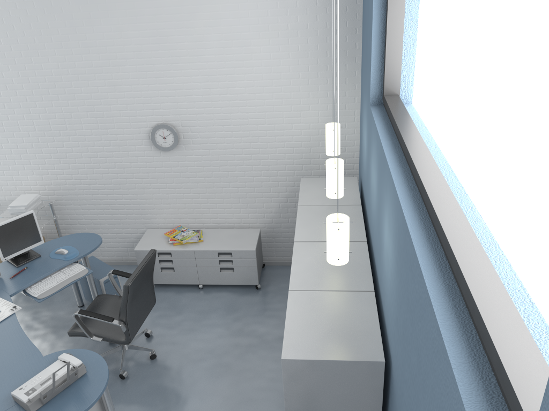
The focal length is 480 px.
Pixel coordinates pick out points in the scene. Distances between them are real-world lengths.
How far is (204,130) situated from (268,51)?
99 cm

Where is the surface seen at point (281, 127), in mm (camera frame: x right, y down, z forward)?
(69, -747, 4524)

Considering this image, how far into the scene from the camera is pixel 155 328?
14.5ft

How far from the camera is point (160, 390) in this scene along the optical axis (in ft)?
12.3

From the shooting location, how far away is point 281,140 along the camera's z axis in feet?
15.0

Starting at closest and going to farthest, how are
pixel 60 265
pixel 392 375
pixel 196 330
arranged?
1. pixel 392 375
2. pixel 60 265
3. pixel 196 330

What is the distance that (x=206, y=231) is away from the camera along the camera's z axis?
5.01 m

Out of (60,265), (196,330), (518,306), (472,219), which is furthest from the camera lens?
(196,330)

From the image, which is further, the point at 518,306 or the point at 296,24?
the point at 296,24

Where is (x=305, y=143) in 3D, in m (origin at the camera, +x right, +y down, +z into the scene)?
(0.30, -0.60, 4.58)

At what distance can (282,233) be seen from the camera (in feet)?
16.6

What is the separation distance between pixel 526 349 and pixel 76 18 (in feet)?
14.4

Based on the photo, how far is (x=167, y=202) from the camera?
502 centimetres

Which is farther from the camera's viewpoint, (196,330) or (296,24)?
(196,330)

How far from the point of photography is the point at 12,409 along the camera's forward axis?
273cm

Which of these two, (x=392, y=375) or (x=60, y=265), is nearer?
(x=392, y=375)

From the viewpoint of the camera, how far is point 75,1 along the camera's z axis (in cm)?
418

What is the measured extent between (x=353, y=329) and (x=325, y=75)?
8.18 feet

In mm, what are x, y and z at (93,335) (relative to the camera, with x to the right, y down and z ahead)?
(-1423, 1026, 3738)

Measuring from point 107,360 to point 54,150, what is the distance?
7.27 feet

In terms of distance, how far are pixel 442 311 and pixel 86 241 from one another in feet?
12.3

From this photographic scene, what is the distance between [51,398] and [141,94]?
279 centimetres

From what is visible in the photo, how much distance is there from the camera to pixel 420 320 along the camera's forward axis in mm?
1628
